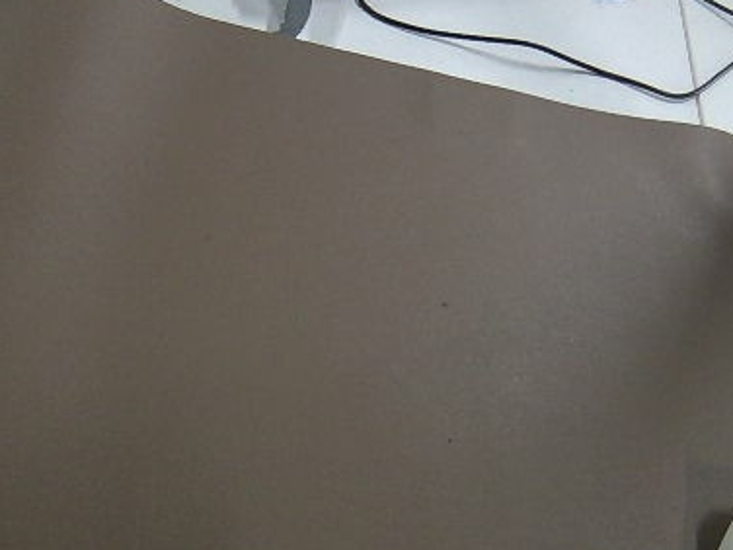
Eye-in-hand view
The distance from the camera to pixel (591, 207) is 38.5 centimetres.
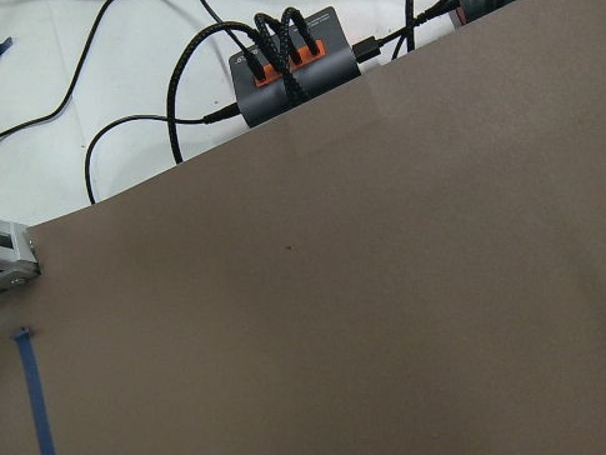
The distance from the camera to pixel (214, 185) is 35.4 centimetres.
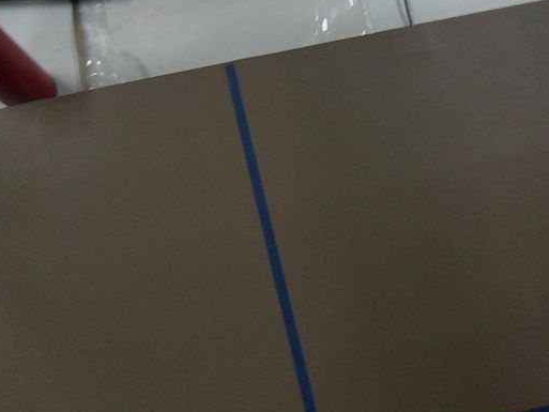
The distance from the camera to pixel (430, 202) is 48.1 centimetres.
